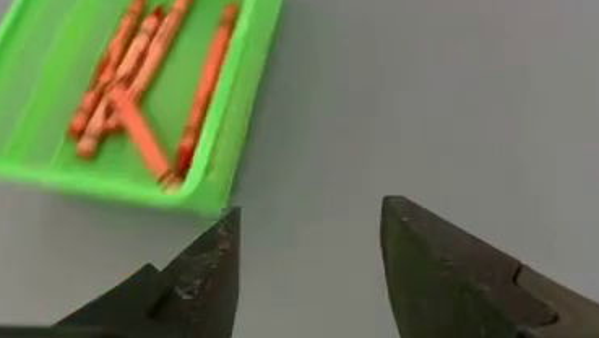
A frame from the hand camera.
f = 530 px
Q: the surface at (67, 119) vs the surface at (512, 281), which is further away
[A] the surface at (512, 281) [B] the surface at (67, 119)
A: B
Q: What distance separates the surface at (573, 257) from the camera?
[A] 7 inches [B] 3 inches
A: A
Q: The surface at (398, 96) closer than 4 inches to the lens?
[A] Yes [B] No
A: B
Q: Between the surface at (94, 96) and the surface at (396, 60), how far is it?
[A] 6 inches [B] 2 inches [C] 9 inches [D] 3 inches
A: A
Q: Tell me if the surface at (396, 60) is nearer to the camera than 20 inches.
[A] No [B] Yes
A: B
